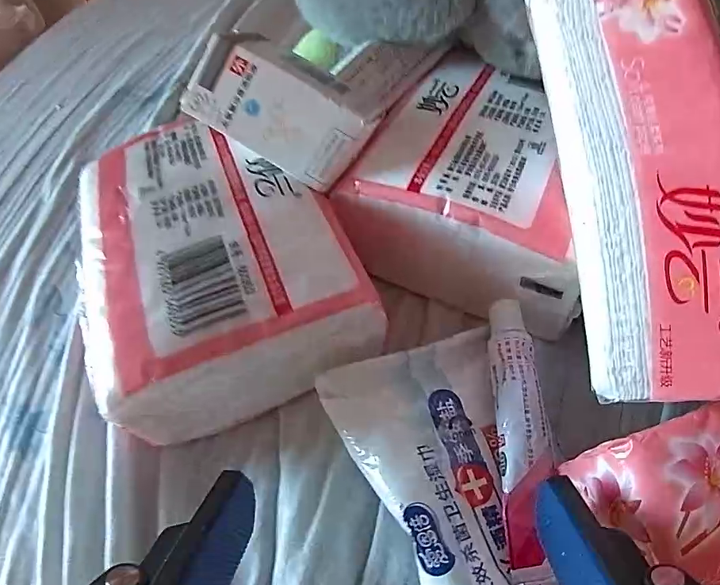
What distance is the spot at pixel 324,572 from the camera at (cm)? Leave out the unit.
13.0
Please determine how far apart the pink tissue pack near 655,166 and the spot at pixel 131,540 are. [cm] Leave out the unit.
18.6
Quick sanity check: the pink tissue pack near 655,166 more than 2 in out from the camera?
Yes.
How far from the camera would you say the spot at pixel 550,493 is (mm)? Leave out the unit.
99
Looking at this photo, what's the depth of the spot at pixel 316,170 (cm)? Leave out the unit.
14.9
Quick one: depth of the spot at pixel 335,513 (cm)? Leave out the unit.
14.0
